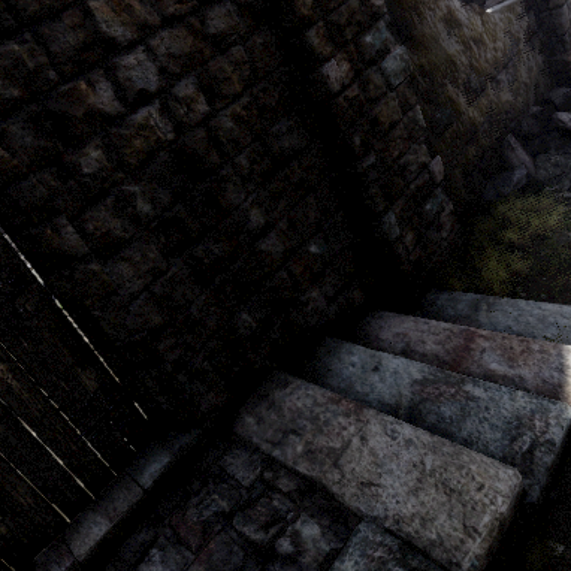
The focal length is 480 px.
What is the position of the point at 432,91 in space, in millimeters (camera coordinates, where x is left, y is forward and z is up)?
(-1950, 6126, 2583)

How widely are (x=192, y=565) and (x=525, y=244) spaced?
5.05m

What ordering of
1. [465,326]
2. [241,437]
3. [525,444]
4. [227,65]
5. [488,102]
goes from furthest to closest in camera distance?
[488,102]
[465,326]
[241,437]
[227,65]
[525,444]

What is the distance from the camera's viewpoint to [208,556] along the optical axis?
3.91m

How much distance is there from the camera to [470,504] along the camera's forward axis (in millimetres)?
3356

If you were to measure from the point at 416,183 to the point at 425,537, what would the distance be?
12.0 ft

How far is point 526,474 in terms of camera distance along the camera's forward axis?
11.8 feet

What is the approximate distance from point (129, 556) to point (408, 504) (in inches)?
91.2

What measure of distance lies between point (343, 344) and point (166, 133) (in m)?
2.85

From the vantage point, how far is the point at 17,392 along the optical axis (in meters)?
3.76

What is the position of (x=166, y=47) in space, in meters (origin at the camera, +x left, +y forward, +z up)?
(0.98, 3.63, 1.96)

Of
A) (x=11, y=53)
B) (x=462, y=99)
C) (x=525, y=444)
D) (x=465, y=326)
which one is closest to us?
(x=11, y=53)

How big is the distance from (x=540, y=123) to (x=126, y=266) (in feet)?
23.8

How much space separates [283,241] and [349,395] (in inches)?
62.2

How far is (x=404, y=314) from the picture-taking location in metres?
5.60

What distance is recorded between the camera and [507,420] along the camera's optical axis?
12.8 ft

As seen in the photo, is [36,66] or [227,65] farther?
[227,65]

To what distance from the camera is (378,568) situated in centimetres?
333

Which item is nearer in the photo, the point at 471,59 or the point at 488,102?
the point at 471,59

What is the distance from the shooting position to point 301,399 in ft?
15.0

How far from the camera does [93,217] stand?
353cm

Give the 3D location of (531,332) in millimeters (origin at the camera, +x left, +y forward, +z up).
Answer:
(-2406, 4984, -415)

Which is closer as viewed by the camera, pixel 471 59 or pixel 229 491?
pixel 229 491
